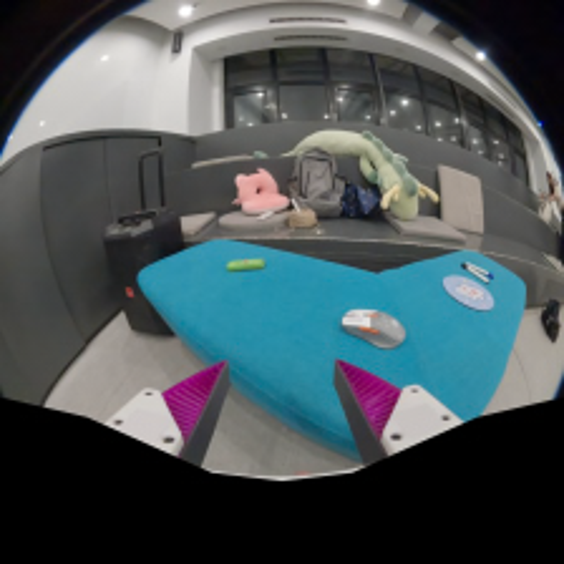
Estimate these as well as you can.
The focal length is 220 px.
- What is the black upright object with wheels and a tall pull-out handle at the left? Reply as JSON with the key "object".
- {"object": "suitcase"}
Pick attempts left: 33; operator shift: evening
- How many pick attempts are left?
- 33
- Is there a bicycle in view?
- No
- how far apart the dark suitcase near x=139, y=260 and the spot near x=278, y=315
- Approx. 642 millimetres
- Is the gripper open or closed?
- Open
